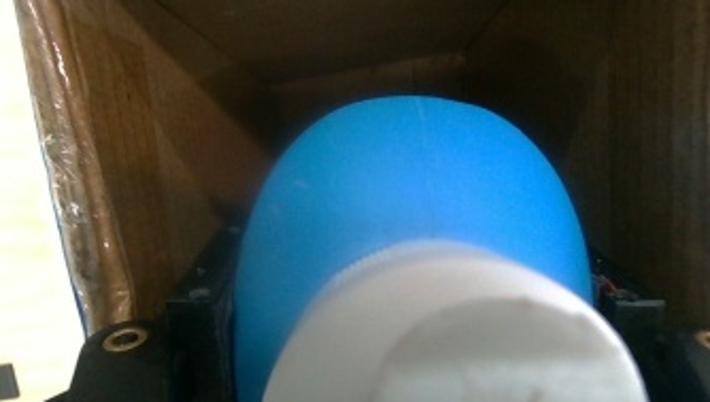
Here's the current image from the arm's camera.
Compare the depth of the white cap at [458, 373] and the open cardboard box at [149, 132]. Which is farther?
The open cardboard box

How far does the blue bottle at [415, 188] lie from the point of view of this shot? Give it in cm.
7.4 centimetres

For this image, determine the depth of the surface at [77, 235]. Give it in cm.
6.9 centimetres

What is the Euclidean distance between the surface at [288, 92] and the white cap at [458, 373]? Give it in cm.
19.2 centimetres

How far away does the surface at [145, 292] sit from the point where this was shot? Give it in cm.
7.1 centimetres

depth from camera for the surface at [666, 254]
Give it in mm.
70 millimetres

